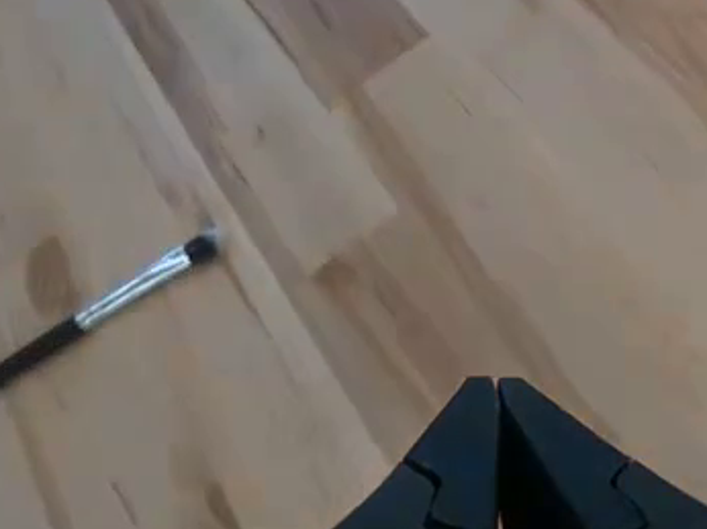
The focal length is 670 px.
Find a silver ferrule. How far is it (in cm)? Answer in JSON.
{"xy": [133, 291], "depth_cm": 21.2}
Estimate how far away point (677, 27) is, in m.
0.208
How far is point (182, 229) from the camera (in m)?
0.220
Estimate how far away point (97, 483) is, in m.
0.194
